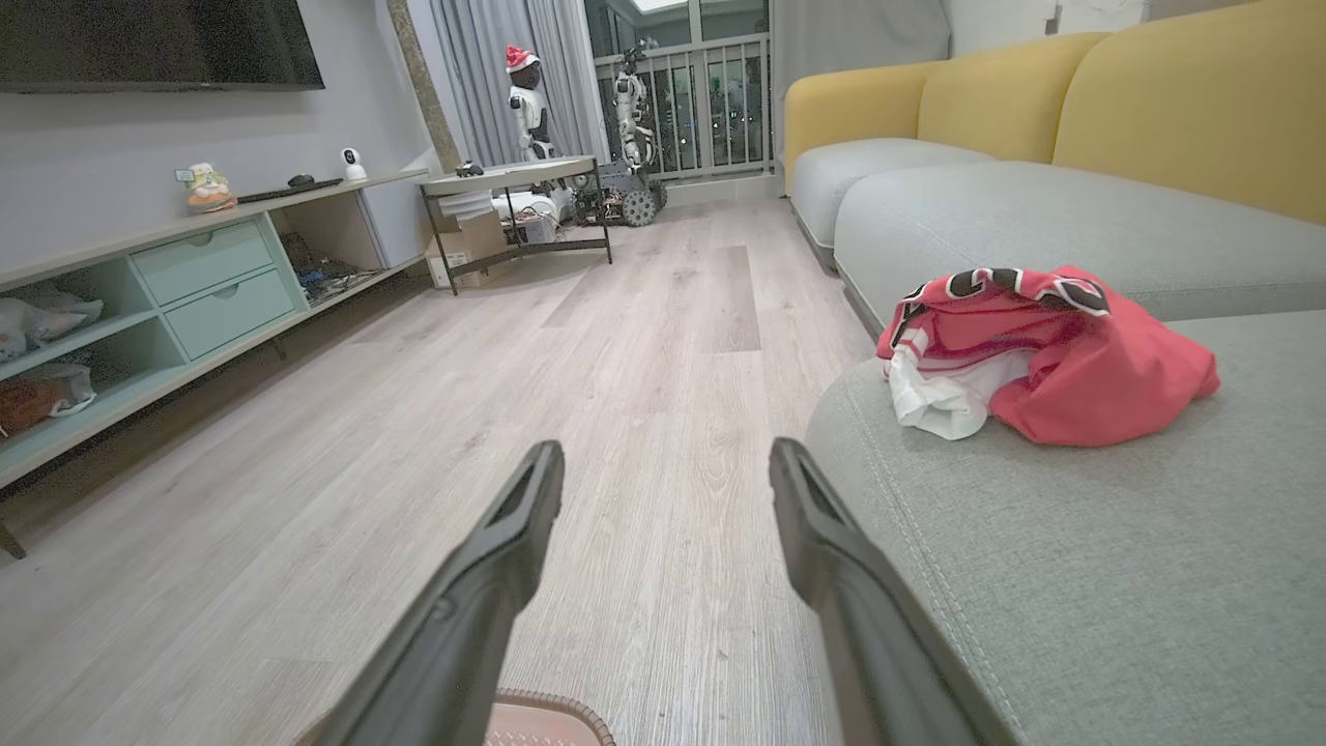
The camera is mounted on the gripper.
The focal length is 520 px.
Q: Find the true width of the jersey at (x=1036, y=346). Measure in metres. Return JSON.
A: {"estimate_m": 0.111}
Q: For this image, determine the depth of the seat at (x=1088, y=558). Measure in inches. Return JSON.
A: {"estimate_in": 10.7}
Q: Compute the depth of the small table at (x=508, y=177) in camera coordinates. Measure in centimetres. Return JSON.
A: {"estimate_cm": 219.3}
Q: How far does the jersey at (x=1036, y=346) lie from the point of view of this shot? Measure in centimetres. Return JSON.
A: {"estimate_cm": 36.2}
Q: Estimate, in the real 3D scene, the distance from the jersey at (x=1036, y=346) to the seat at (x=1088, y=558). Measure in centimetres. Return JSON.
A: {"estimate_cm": 15.3}
